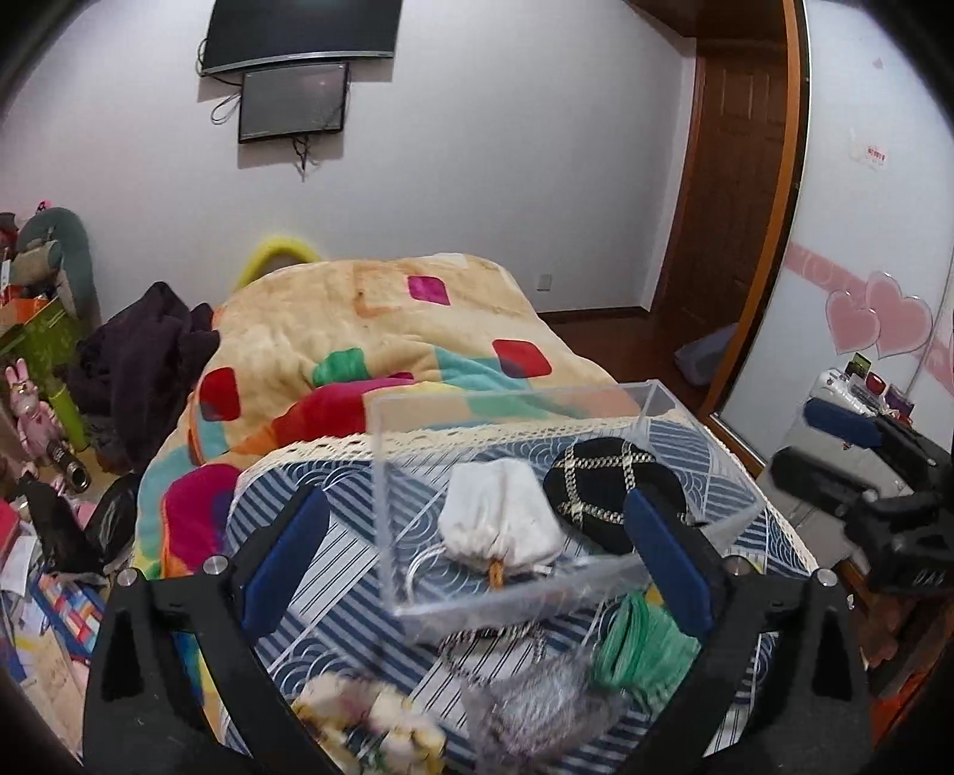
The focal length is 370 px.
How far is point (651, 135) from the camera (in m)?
1.534
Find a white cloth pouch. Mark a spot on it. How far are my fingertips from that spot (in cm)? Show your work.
Where the fingertips would meet: pixel (477, 481), depth ~ 13.1 cm
White cloth pouch: pixel (504, 516), depth ~ 21.9 cm
Forward = object depth - fingertip depth = 21.9 - 13.1 = 8.8 cm
Right of the fingertips ~ 1.7 cm
Down from the fingertips ~ 4.7 cm
Straight-line distance = sqrt(forward**2 + right**2 + down**2) = sqrt(8.8**2 + 1.7**2 + 4.7**2) = 10.1 cm
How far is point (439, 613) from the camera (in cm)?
13.7
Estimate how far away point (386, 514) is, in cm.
17.3
